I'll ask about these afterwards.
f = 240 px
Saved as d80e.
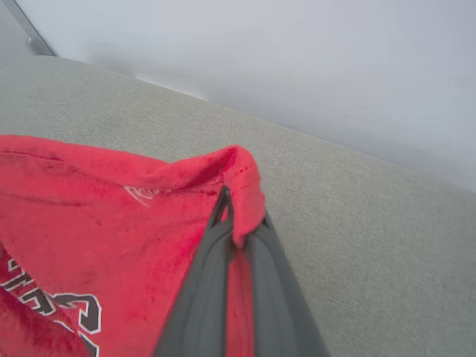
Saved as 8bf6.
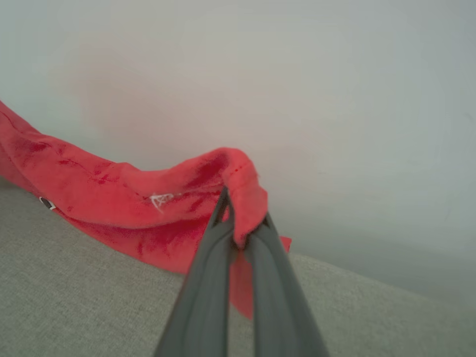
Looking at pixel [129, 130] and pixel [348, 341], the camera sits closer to pixel [348, 341].
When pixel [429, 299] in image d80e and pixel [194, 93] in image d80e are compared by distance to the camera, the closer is pixel [429, 299] in image d80e.
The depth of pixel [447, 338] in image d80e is 25.9 centimetres.
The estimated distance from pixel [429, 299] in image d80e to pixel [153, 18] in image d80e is 71.4 centimetres.
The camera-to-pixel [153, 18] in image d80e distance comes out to 55.0 centimetres.
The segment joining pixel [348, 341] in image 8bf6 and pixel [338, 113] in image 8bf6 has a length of 21.6 centimetres.
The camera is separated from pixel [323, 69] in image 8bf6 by 24.8 centimetres.
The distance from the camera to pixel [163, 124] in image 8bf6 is 36.4 centimetres.
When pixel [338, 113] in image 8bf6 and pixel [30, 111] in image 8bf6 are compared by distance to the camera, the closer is pixel [338, 113] in image 8bf6.
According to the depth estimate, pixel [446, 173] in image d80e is 53.1 centimetres from the camera.
